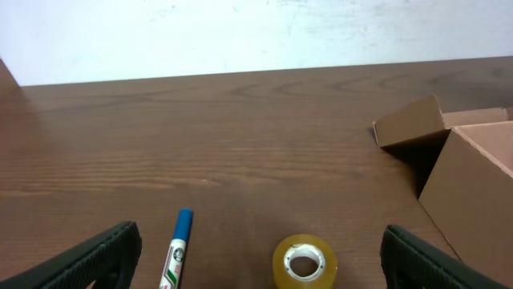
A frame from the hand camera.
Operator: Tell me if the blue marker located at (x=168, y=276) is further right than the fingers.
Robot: No
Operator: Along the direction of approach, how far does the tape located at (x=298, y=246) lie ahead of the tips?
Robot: Approx. 10.3 centimeters
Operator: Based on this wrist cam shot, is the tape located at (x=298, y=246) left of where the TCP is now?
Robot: No
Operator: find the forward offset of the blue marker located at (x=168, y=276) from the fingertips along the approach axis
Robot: Approx. 8.2 centimeters
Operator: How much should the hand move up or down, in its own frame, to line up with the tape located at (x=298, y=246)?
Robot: 11.5 centimeters down
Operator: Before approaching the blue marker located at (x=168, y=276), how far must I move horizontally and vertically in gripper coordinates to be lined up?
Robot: 7.8 centimeters left / 13.0 centimeters down
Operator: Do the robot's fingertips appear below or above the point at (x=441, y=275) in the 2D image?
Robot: Above
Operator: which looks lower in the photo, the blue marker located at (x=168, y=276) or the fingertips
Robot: The blue marker located at (x=168, y=276)
